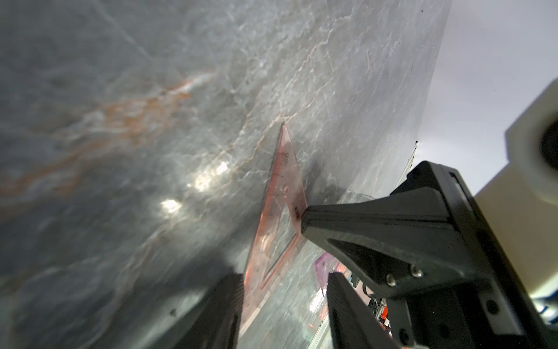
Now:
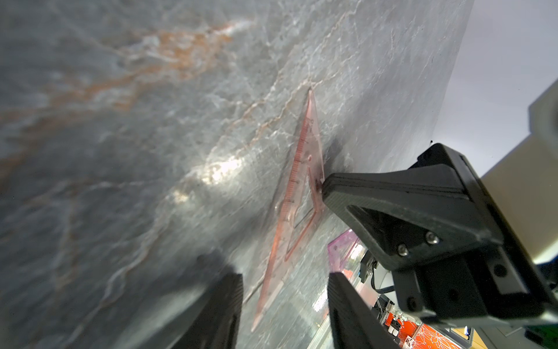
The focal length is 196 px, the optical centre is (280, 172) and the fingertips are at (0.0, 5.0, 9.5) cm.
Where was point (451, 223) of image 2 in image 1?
[431, 259]
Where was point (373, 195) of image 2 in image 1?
[349, 230]
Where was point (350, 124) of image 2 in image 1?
[330, 146]
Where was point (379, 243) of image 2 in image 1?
[366, 272]
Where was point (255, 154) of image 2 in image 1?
[226, 199]
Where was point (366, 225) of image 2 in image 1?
[351, 254]
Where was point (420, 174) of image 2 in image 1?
[402, 201]
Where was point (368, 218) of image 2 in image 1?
[352, 246]
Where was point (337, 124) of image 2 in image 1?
[316, 150]
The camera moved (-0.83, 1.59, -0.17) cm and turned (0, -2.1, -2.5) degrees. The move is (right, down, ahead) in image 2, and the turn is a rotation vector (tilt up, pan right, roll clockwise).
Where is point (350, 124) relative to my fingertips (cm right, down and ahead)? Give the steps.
In image 1: (330, 146)
Lens distortion: small
Corrected for the turn = (330, 146) rotated by (0, 2.1, 2.5) degrees = (339, 148)
Disparity in y = 148 - 124 = 24 px
Pixels from centre = 148 - 172 = -24 px
Depth = (focal length * move down - pixels from centre * move ahead) / disparity = (196 * 1.59 - (-24) * (-0.17)) / 24 = (311.64 - 4.08) / 24 = 307.56 / 24 = 12.8 cm
Right of the camera: about 4.6 cm
Down from the camera: about -2.9 cm
From the fingertips = (right, down, depth) - fingertips = (4.6, -2.9, 12.8) - (0.0, 5.0, 9.5) = (4.6, -7.9, 3.3) cm
If I closed now, would that point be between the fingertips? no
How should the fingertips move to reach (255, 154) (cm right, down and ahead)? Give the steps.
In image 1: (226, 199)
Lens distortion: small
Corrected for the turn = (226, 199) rotated by (0, 2.1, 2.5) degrees = (233, 197)
Disparity in y = 197 - 154 = 43 px
Pixels from centre = 197 - 172 = 25 px
Depth = (focal length * move down - pixels from centre * move ahead) / disparity = (196 * 1.59 - 25 * (-0.17)) / 43 = (311.64 - (-4.25)) / 43 = 315.89 / 43 = 7.3 cm
Right of the camera = (x - centre x) * depth / focal length = (255 - 280) * 7.3 / 196 = -0.9 cm
Down from the camera = (y - centre y) * depth / focal length = (154 - 172) * 7.3 / 196 = -0.7 cm
From the fingertips = (right, down, depth) - fingertips = (-0.9, -0.7, 7.3) - (0.0, 5.0, 9.5) = (-0.9, -5.7, -2.2) cm
If I closed now, would that point be between the fingertips? no
